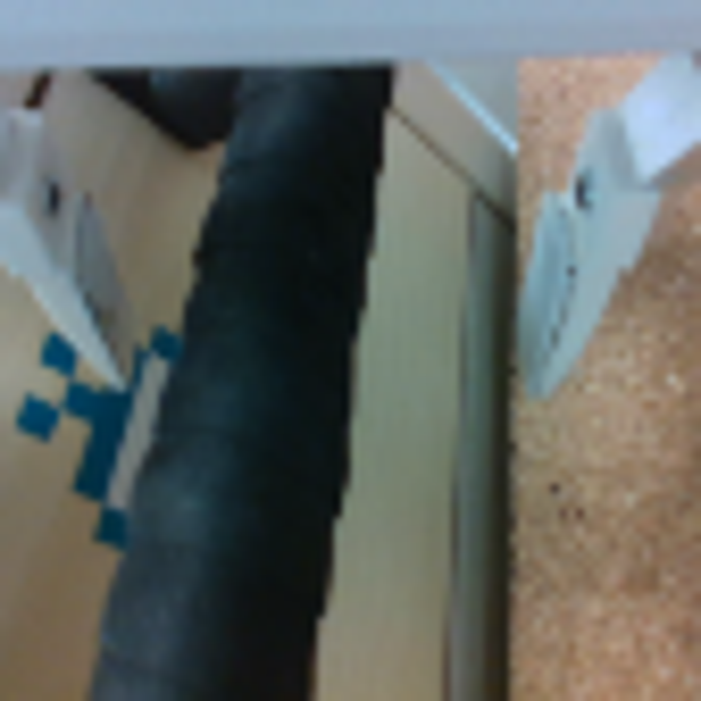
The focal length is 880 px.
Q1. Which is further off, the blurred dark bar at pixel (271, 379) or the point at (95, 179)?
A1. the point at (95, 179)

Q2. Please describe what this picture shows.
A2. Two pale gripper fingers are positioned on either side of a long, dark, ridged tube-like object, with light wood-coloured surfaces, a blue squared pattern and a speckled brown surface in view.

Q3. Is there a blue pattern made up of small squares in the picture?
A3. Yes, there is.

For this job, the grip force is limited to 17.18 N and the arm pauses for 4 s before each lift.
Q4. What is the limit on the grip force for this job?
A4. The grip force is limited to 17.18 N.

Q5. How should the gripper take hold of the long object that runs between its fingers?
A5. Gently, across its narrow sides.

